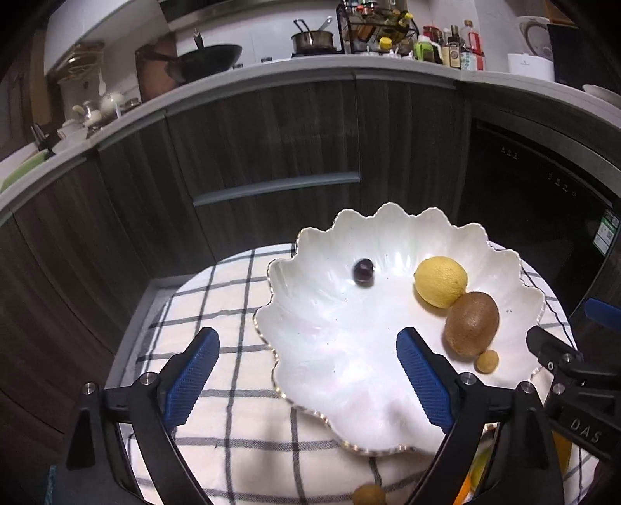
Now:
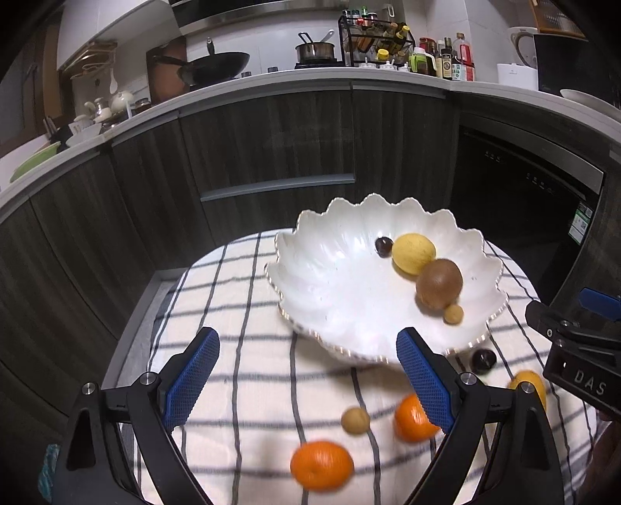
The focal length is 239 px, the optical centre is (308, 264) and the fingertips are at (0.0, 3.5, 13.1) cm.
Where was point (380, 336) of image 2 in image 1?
[402, 404]
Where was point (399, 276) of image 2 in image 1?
[423, 309]
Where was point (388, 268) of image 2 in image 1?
[409, 298]
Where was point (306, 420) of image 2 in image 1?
[311, 496]
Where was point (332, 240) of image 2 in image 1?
[340, 263]
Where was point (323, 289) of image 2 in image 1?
[330, 330]
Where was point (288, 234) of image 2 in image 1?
[285, 261]
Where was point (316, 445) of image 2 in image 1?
out of view
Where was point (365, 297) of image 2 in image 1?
[381, 340]
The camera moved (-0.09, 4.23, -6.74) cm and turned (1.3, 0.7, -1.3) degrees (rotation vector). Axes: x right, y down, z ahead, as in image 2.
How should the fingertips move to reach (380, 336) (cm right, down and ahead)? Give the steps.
In image 1: (402, 404)
Lens distortion: too large to triangulate
Depth ≈ 24.5 cm
Right of the camera ≈ 7.9 cm
Down from the camera ≈ 7.9 cm
Offset = (right, down, depth) - fingertips = (7.9, 7.9, 24.5) - (0.0, 3.5, 13.1) = (7.9, 4.4, 11.4) cm
Between the fingers? no
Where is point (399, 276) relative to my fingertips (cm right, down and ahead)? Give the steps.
In image 1: (423, 309)
Lens distortion: too large to triangulate
Depth ≈ 31.2 cm
Right of the camera ≈ 12.6 cm
Down from the camera ≈ 1.6 cm
Offset = (right, down, depth) - fingertips = (12.6, 1.6, 31.2) - (0.0, 3.5, 13.1) = (12.6, -1.9, 18.1) cm
Between the fingers? no
